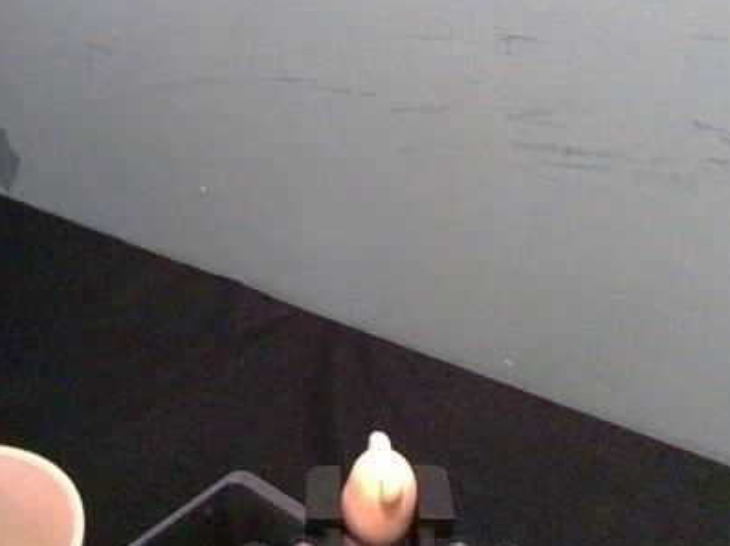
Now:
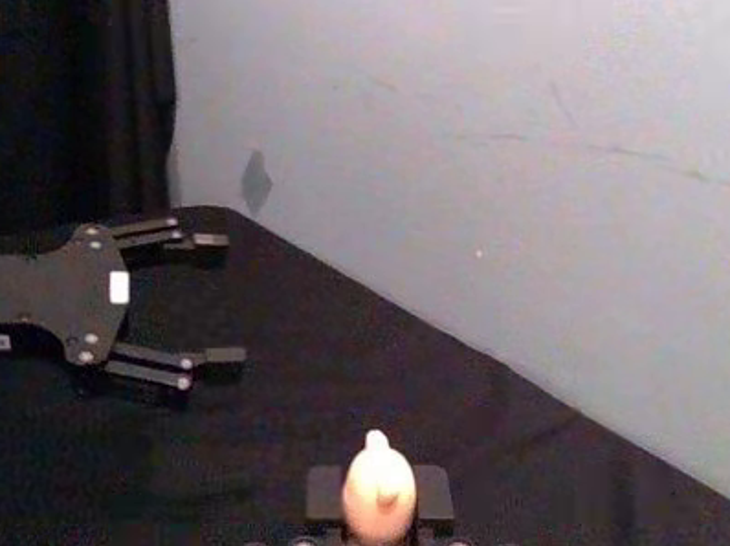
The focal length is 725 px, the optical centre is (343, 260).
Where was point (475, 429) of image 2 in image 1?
[207, 334]
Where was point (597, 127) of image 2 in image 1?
[270, 61]
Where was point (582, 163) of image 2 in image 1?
[265, 94]
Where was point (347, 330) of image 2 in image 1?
[96, 276]
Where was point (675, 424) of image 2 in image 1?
[367, 300]
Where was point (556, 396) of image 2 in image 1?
[282, 301]
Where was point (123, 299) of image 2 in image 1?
out of view
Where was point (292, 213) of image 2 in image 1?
[42, 182]
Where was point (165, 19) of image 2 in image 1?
out of view
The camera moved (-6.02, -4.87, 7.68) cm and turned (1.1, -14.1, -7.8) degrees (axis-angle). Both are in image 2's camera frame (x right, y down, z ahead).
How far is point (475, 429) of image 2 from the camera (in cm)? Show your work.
Same point in image 1: (207, 334)
Lens distortion: small
With the camera's turn undone = (207, 334) rotated by (-1.1, 14.1, 7.8) degrees = (377, 340)
Shift in x = 377 - 475 = -98 px
Pixels from centre = 377 - 343 = 34 px
Depth = (focal length * move right - pixels from centre * move ahead) / shift = (725 * (-6.02) - 34 * 7.68) / (-98) = (-4364.5 - 261.12) / (-98) = -4625.62 / (-98) = 47.2 cm
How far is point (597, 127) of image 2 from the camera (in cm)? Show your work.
Same point in image 1: (270, 61)
Lens distortion: small
With the camera's turn undone = (270, 61) rotated by (-1.1, 14.1, 7.8) degrees = (476, 78)
Shift in x = 476 - 597 = -121 px
Pixels from centre = 476 - 343 = 133 px
Depth = (focal length * move right - pixels from centre * move ahead) / shift = (725 * (-6.02) - 133 * 7.68) / (-121) = (-4364.5 - 1021.44) / (-121) = -5385.94 / (-121) = 44.5 cm
